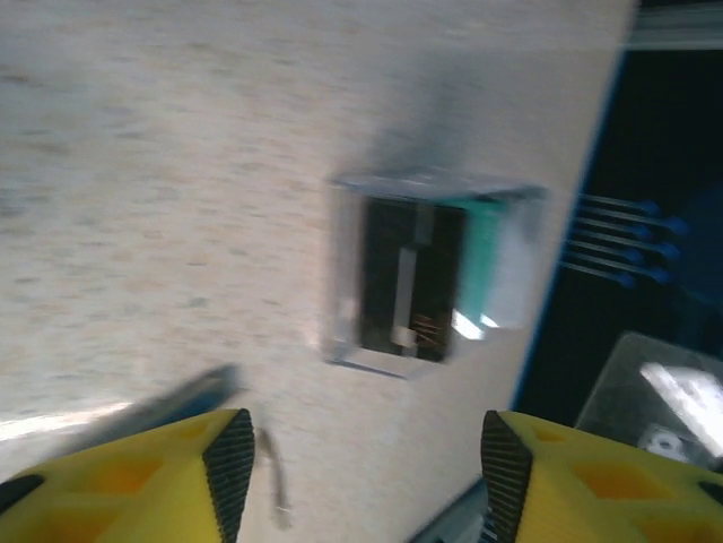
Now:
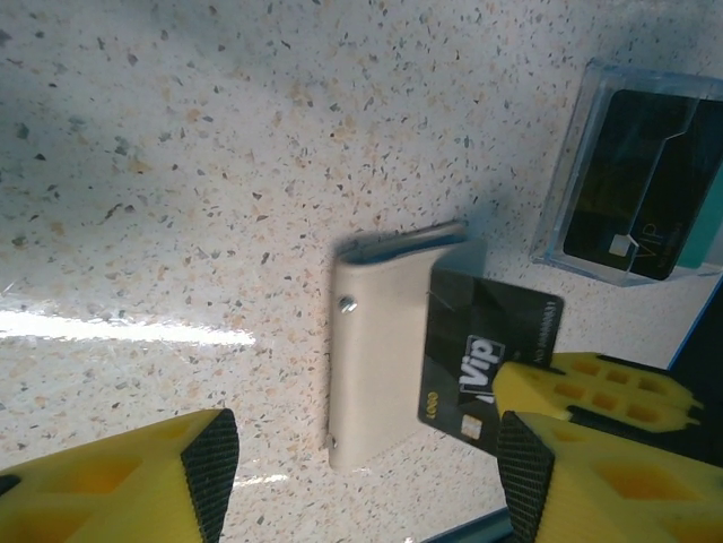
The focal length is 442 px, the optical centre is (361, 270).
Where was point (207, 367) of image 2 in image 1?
out of view
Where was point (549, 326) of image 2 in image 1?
moved
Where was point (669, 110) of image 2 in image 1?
[412, 216]
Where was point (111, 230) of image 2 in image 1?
out of view
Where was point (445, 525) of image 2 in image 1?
out of view
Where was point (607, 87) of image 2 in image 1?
[359, 195]
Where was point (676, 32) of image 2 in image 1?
[422, 124]
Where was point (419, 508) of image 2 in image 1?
out of view
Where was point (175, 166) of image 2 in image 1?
out of view
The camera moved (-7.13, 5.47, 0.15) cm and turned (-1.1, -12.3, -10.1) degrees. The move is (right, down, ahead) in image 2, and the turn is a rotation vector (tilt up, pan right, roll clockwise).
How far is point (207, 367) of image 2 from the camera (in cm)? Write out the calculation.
Match in image 1: out of view, so can't triangulate
Depth ≈ 15.1 cm
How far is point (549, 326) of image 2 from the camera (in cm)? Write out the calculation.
Match in image 1: it moved, so can't triangulate
Depth ≈ 16.7 cm
